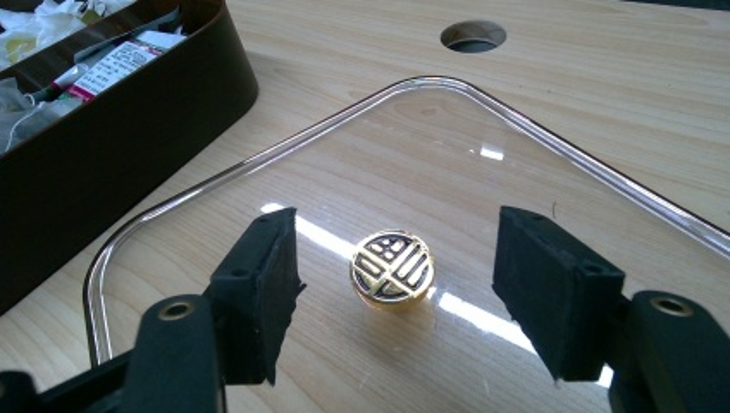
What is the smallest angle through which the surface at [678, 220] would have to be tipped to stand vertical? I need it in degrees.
90°.
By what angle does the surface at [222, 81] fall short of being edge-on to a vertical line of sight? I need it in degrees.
3°.
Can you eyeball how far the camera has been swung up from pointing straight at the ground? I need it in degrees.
39°.
